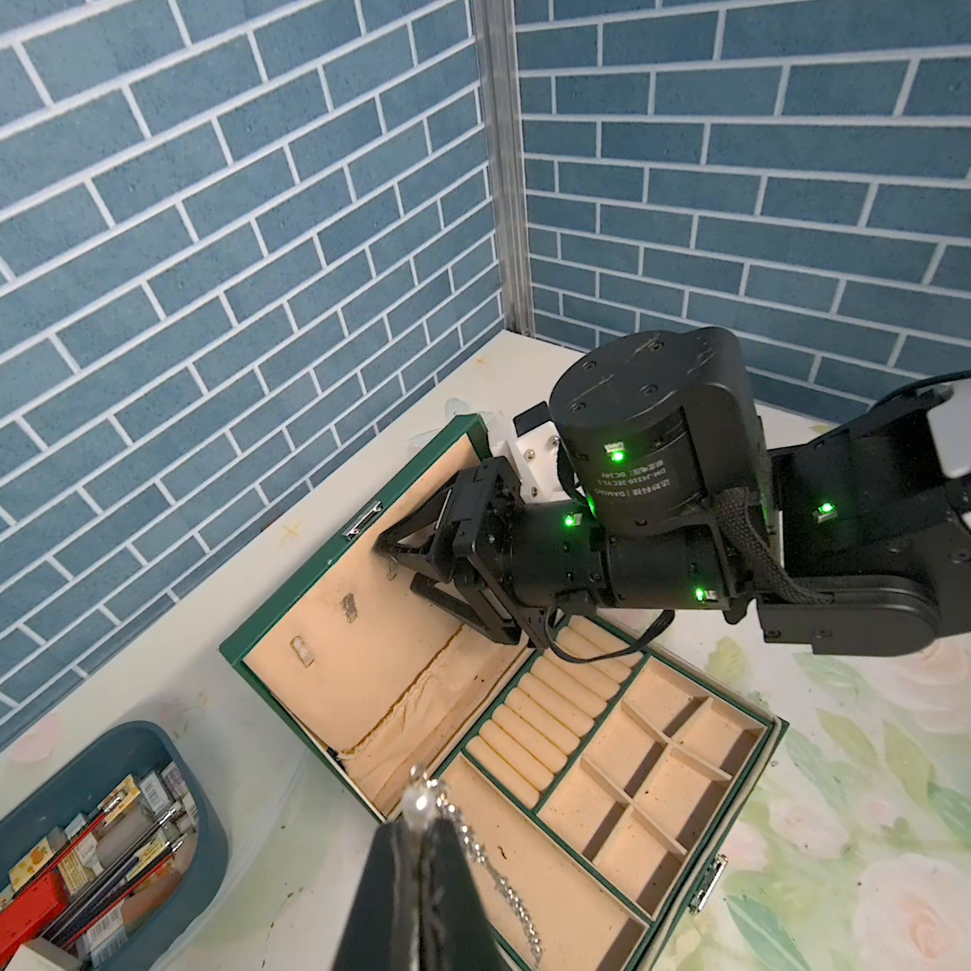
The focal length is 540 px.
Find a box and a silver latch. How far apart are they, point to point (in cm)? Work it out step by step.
Box: at (603, 763), depth ≈ 38.0 cm
Silver latch: at (721, 861), depth ≈ 36.6 cm
Difference across the image ≈ 9.4 cm
Depth difference = 38.0 - 36.6 = 1.4 cm
Distance = sqrt(difference across the image^2 + depth difference^2) = sqrt(9.4^2 + 1.4^2) = 9.5 cm
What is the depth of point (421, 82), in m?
0.61
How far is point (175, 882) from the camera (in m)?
0.42
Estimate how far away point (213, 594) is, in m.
0.65
